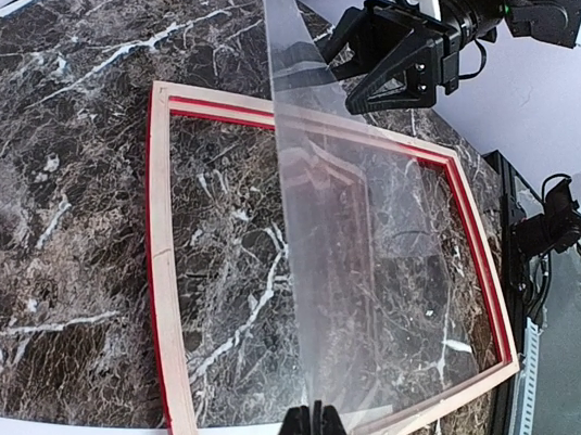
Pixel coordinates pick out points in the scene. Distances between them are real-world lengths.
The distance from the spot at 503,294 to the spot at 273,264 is 0.37 meters.
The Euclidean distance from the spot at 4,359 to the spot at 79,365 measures 0.05 meters.
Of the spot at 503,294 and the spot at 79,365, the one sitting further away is the spot at 503,294.
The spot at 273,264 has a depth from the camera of 0.31 meters.
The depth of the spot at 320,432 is 0.08 meters.
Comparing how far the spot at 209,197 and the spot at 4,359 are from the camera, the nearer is the spot at 4,359.
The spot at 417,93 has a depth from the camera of 0.29 meters.
